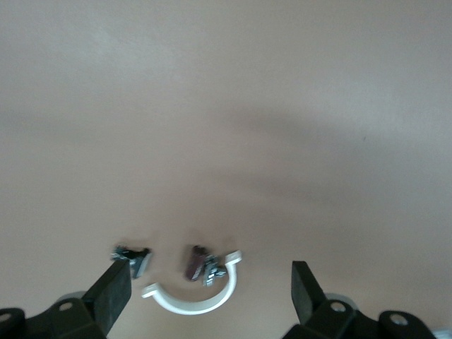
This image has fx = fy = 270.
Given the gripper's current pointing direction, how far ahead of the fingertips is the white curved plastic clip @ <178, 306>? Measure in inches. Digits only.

13.9

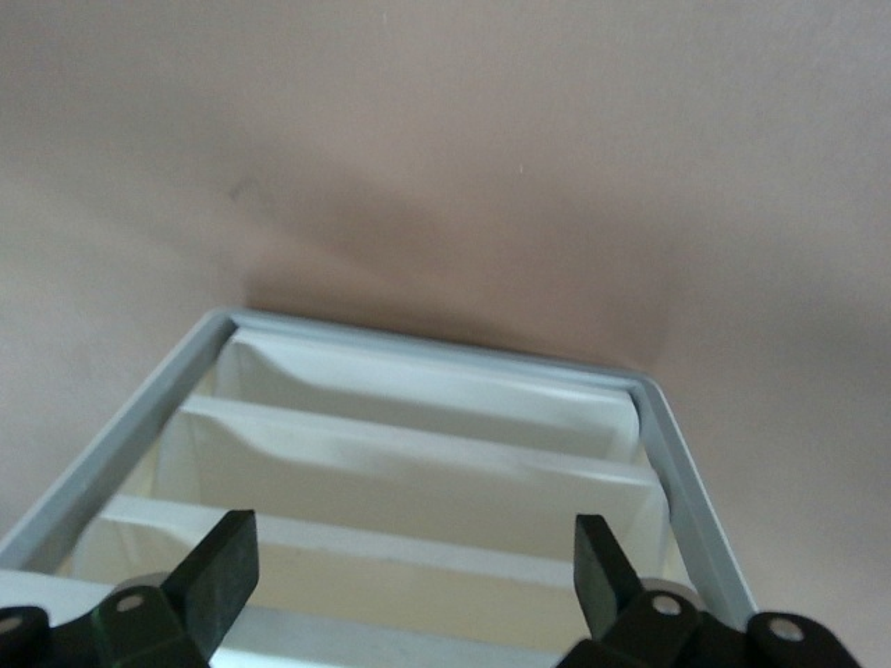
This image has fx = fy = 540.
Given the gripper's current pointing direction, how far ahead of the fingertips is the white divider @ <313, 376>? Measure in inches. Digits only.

7.0

